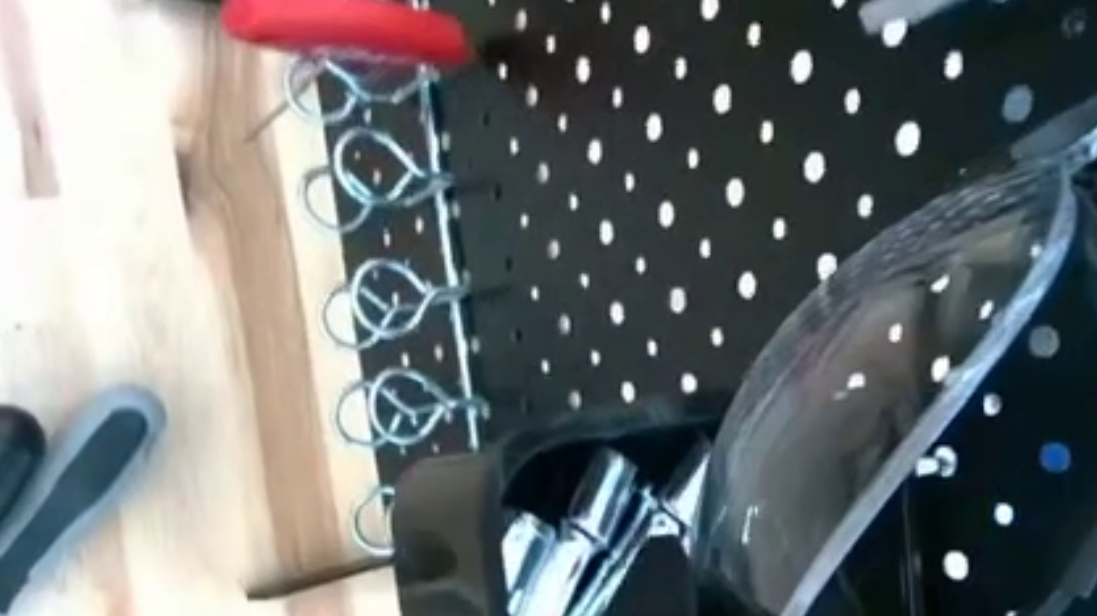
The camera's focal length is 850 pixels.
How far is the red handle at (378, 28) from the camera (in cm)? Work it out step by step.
True span ~ 7.7 cm
Opposite edges: (221, 12), (467, 38)
Span in the image = sqrt((467 - 221)**2 + (38 - 12)**2) = 247 px
Distance from the camera = focal length * true span / span in the image = 850 * 7.7 / 247 = 26.5 cm
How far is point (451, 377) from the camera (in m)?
0.33
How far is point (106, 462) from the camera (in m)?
0.31
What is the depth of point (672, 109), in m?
0.24
